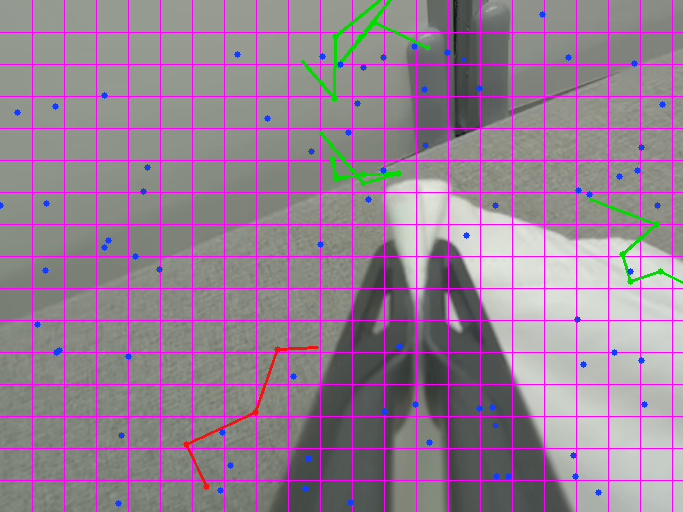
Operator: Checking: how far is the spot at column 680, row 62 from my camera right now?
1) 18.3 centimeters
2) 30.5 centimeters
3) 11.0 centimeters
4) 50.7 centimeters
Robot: 2)
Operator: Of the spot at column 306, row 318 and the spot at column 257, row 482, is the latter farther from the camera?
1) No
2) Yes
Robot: 1)
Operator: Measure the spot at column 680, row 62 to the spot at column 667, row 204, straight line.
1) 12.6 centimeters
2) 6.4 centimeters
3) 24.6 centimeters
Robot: 1)
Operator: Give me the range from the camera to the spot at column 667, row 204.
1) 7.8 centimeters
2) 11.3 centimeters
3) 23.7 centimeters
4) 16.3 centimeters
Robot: 3)
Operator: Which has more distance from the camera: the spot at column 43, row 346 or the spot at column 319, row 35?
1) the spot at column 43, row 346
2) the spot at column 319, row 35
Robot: 2)
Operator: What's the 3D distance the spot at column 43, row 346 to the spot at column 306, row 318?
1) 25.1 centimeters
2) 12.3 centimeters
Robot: 2)
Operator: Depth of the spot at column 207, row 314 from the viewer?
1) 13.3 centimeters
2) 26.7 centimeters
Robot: 2)
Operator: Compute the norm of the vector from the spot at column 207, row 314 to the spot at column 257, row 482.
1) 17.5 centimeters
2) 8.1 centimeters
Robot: 2)
